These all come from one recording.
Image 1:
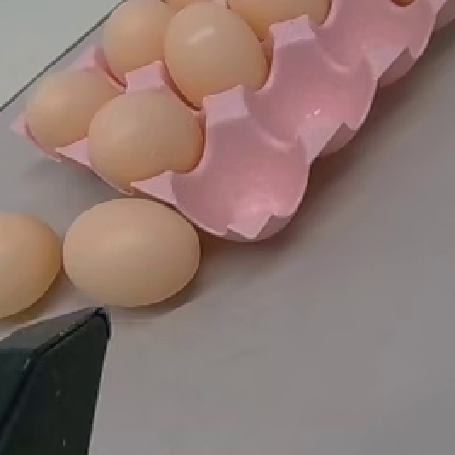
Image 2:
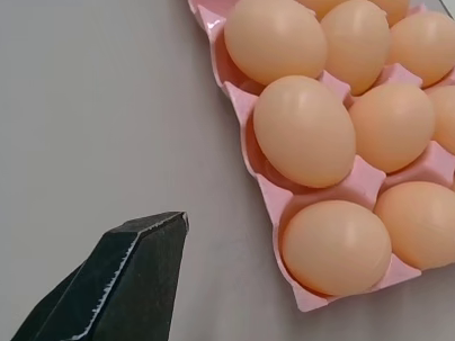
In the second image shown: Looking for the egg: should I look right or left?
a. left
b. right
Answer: b
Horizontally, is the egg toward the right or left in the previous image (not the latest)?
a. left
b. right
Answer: a
